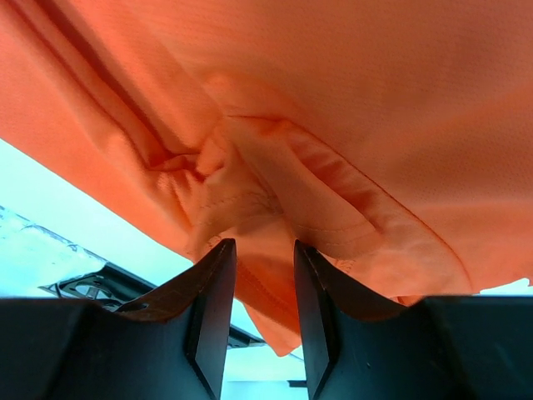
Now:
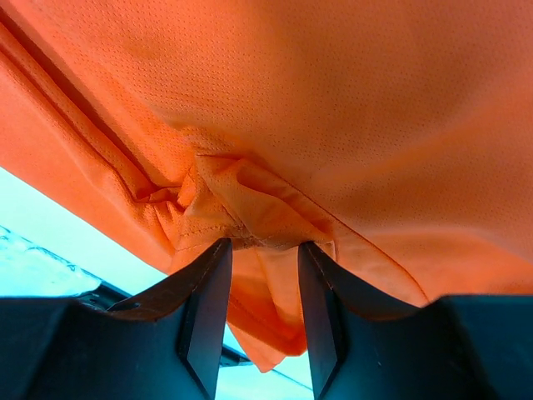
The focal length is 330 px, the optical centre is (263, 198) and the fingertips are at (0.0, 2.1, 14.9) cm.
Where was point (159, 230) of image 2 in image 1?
[175, 203]
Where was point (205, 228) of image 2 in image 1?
[229, 198]
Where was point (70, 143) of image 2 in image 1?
[71, 98]
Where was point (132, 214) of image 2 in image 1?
[143, 184]
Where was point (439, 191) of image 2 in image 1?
[515, 153]
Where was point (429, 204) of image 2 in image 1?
[499, 170]
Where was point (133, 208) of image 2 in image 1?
[146, 177]
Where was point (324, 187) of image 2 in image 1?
[376, 151]
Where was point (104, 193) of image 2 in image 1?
[110, 160]
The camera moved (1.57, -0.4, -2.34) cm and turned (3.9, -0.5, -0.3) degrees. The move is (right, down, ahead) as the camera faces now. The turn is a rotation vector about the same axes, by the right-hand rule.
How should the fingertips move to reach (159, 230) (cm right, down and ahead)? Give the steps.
Same point in image 1: (175, 203)
Lens distortion: small
Corrected for the turn = (175, 203) rotated by (-3.9, 0.5, 0.3) degrees = (178, 225)
Shift in x = 178 - 159 = 19 px
Pixels from centre = 178 - 263 = -85 px
Depth = (focal length · move right - pixels from centre · move ahead) / shift = (330 · 1.57 - (-85) · (-2.34)) / 19 = (518.1 - 198.9) / 19 = 319.2 / 19 = 16.8 cm
Right of the camera = (x - centre x) · depth / focal length = (159 - 263) · 16.8 / 330 = -5.3 cm
Down from the camera = (y - centre y) · depth / focal length = (230 - 198) · 16.8 / 330 = 1.6 cm
Offset = (right, down, depth) - fingertips = (-5.3, 1.6, 16.8) - (0.0, 2.1, 14.9) = (-5.3, -0.5, 1.9) cm
Between the fingers? no
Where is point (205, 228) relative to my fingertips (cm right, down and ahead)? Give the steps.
Same point in image 1: (229, 198)
Lens distortion: small
Corrected for the turn = (229, 198) rotated by (-3.9, 0.5, 0.3) degrees = (232, 220)
Shift in x = 232 - 205 = 27 px
Pixels from centre = 232 - 263 = -31 px
Depth = (focal length · move right - pixels from centre · move ahead) / shift = (330 · 1.57 - (-31) · (-2.34)) / 27 = (518.1 - 72.54) / 27 = 445.56 / 27 = 16.5 cm
Right of the camera = (x - centre x) · depth / focal length = (205 - 263) · 16.5 / 330 = -2.9 cm
Down from the camera = (y - centre y) · depth / focal length = (228 - 198) · 16.5 / 330 = 1.5 cm
Offset = (right, down, depth) - fingertips = (-2.9, 1.5, 16.5) - (0.0, 2.1, 14.9) = (-2.9, -0.6, 1.6) cm
Between the fingers? maybe
